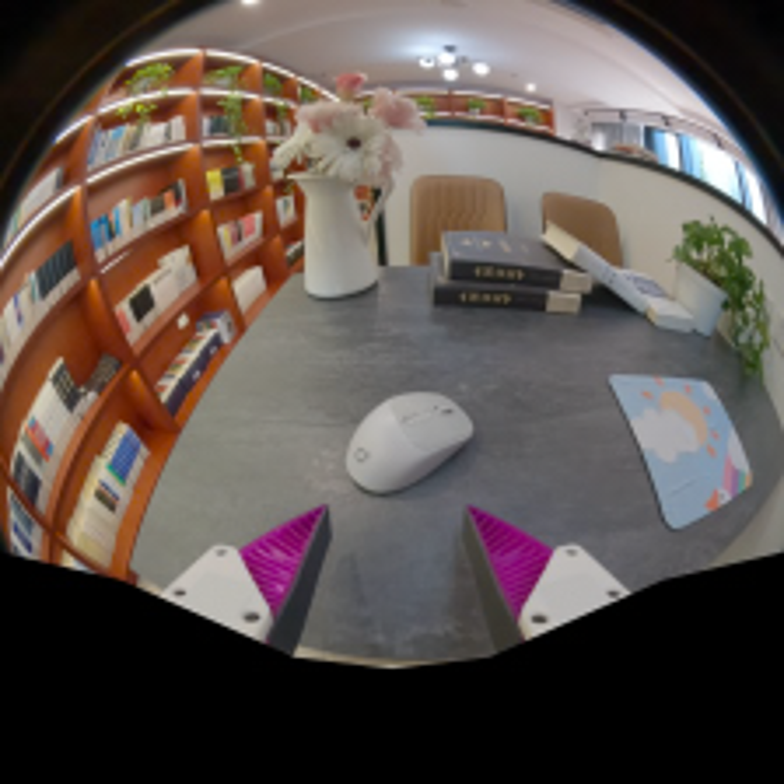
<question>how wide the mouse at (x=404, y=439) is in cm? A rough figure will do. Just the number.</question>
<answer>6</answer>
<question>Of the book at (x=488, y=257) and the mouse at (x=404, y=439), which lies nearer to the camera?</question>
<answer>mouse</answer>
<question>The book at (x=488, y=257) is how far from the white vase at (x=337, y=257) in cm? A rough figure will do. Just the number.</question>
<answer>23</answer>
<question>What would a ruler say the mouse at (x=404, y=439) is, lengthwise in cm? A rough figure will do. Just the number.</question>
<answer>10</answer>
<question>I'd like the distance from the camera to the white vase at (x=337, y=257). Answer in cm. A rough figure will do. Just the number.</question>
<answer>44</answer>
